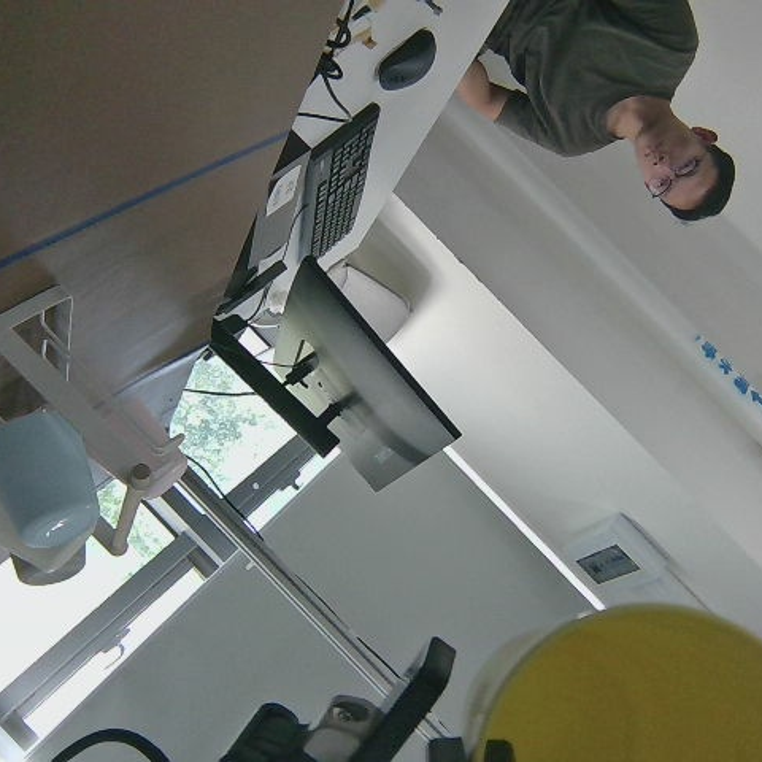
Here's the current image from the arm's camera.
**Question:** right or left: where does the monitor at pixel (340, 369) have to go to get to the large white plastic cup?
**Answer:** left

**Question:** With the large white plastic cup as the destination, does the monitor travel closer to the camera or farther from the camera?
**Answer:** closer

